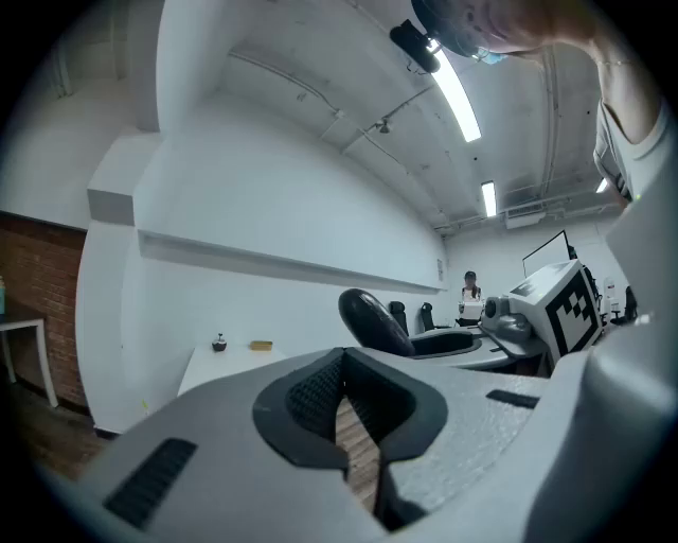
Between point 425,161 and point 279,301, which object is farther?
point 425,161

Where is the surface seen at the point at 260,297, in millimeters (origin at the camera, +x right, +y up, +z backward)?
(-687, -235, -1260)

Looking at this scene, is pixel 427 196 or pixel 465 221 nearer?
pixel 427 196

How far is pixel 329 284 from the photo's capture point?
68.67 inches

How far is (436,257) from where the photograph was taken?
3776 millimetres

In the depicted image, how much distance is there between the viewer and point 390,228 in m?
2.460

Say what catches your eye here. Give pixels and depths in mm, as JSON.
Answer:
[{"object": "yellowish block", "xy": [262, 345], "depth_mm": 1115}]

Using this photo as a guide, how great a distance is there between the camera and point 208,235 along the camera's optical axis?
3.071 ft

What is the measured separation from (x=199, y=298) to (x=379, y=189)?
274.5 cm

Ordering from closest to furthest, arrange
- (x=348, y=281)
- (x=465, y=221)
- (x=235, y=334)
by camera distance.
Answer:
(x=235, y=334), (x=348, y=281), (x=465, y=221)

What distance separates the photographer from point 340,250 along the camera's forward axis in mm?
1718

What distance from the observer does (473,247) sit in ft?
12.529

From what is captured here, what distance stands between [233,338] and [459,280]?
204.27 inches

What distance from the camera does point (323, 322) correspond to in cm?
162.6

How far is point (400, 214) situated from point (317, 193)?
5.903 feet

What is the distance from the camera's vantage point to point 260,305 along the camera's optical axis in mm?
1251

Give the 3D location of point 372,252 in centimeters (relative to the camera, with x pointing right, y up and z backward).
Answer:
(40.6, 22.1, -207.3)

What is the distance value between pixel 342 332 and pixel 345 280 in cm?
60.7
